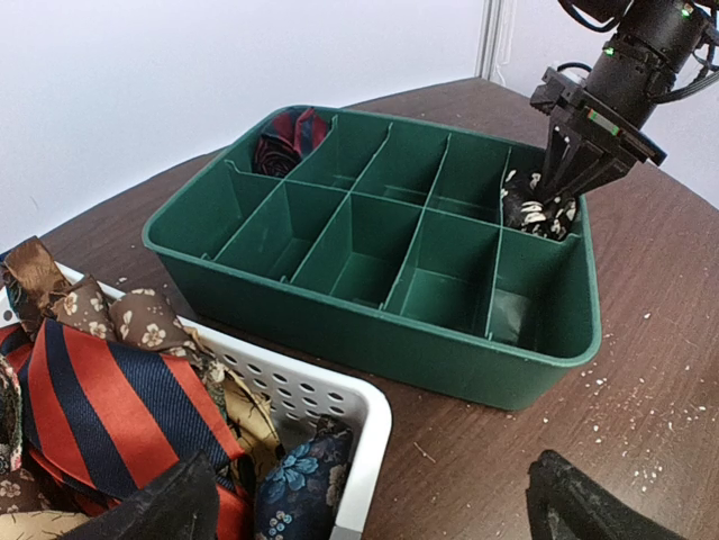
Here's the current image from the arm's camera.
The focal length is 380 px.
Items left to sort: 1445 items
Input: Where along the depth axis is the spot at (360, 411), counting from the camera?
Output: Approximately 6.6 inches.
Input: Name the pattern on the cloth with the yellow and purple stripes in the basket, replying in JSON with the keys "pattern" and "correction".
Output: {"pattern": "diagonal stripes", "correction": "The striped cloth is red-orange and navy blue, not yellow and purple."}
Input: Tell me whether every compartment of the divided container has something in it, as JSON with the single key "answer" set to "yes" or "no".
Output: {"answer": "no"}
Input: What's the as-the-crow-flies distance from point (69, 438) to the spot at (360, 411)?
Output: Approximately 5.4 inches.
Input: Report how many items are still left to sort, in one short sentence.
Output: There are 1445 items left to sort.
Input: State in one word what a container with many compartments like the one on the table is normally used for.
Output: Organizing
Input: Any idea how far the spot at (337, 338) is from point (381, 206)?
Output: Approximately 4.5 inches.
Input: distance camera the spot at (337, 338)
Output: Approximately 9.0 inches.
